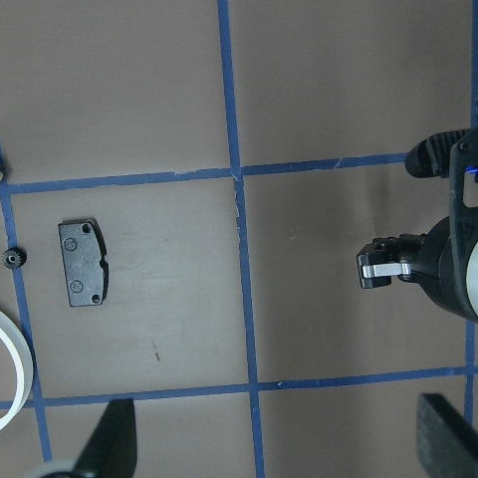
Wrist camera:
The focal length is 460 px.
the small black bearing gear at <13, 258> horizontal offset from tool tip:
left: 24.7 cm
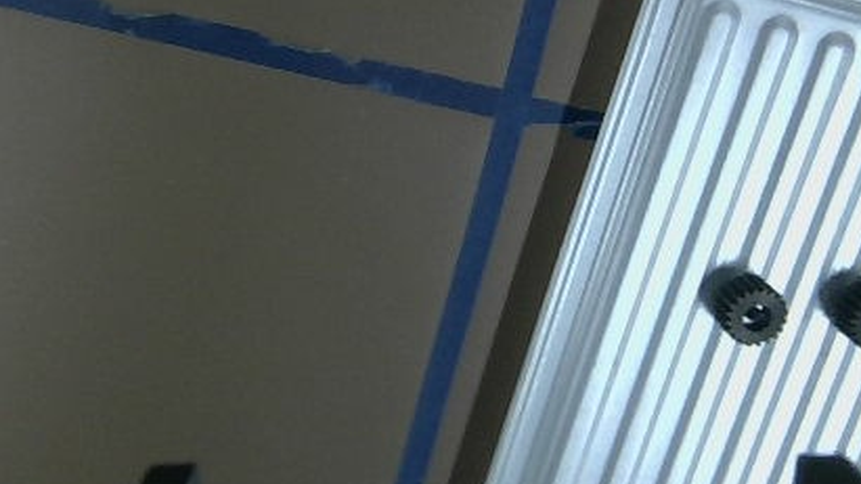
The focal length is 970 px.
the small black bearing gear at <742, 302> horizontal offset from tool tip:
right: 9.3 cm
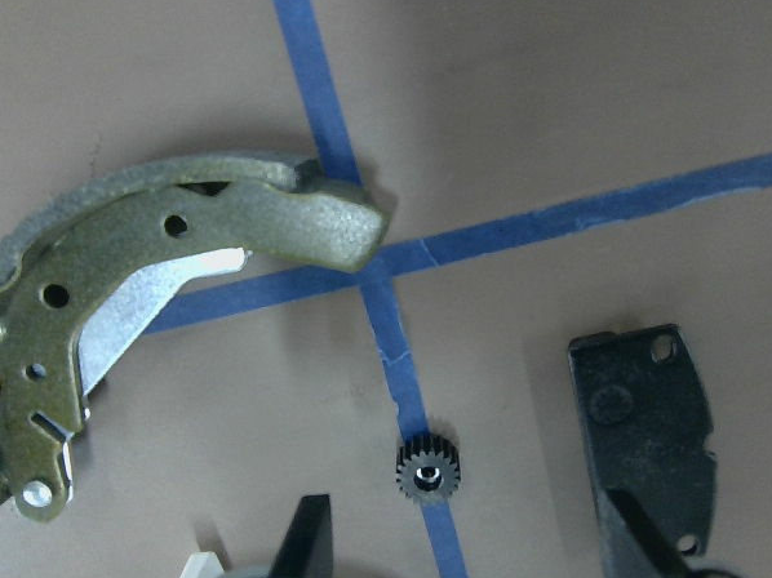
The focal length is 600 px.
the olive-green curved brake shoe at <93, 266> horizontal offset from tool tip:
left: 10.0 cm
